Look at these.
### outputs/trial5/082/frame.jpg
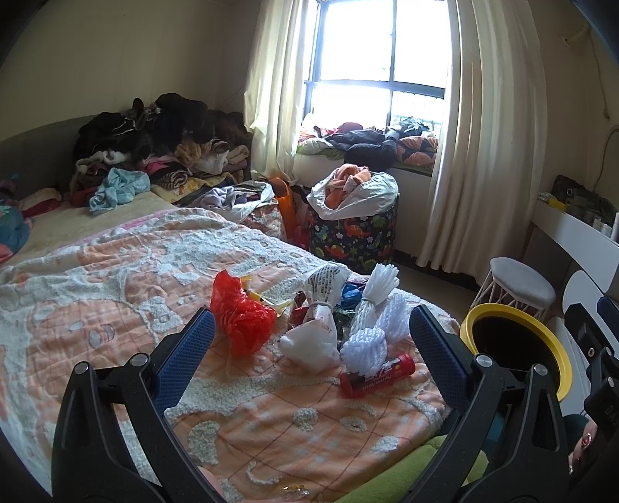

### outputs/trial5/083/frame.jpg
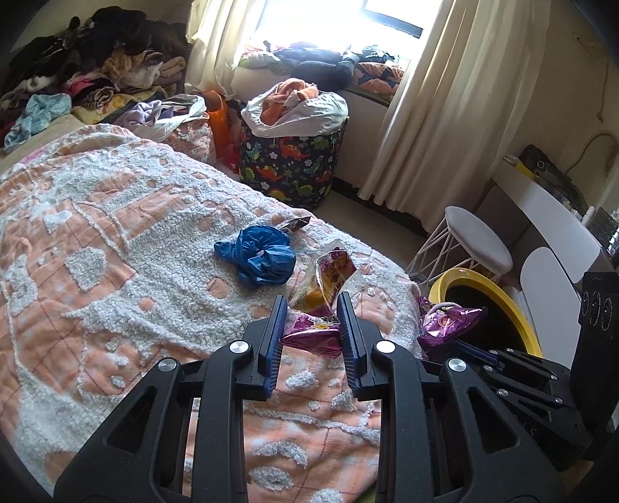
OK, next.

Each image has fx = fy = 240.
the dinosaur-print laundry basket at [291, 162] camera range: 3 feet
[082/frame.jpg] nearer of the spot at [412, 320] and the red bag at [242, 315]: the spot at [412, 320]
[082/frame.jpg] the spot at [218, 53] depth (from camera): 6 feet
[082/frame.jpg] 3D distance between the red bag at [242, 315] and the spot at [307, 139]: 6 feet
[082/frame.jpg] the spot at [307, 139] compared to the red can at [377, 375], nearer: the red can at [377, 375]
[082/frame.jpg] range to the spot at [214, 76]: 6 feet
